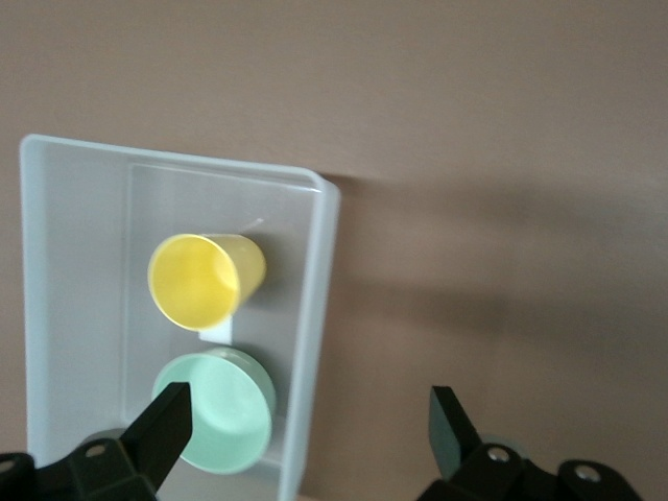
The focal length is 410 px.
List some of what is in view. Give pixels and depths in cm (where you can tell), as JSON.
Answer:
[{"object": "clear bin", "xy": [318, 313]}, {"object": "yellow cup", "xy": [198, 280], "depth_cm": 36.5}, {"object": "mint-green bowl", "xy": [214, 412], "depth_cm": 42.8}]

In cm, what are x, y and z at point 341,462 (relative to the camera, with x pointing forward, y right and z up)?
(40.8, 0.5, -21.1)

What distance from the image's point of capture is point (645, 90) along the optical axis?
303 millimetres

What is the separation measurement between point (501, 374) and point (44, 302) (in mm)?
405

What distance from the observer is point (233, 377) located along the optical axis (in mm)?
415

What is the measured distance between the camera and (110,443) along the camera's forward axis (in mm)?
108

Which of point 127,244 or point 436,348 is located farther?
point 127,244

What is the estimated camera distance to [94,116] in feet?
1.32

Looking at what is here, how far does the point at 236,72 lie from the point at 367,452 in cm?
38.3

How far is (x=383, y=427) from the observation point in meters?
0.39

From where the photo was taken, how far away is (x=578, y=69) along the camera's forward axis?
309mm

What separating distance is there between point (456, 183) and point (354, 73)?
0.13 m

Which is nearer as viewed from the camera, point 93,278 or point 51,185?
point 51,185

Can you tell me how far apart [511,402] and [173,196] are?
0.37 m

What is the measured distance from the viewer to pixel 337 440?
405 millimetres

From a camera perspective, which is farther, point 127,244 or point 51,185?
point 127,244

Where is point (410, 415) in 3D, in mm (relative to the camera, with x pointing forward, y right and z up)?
(384, 70, -153)

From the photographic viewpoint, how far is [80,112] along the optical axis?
40.5cm
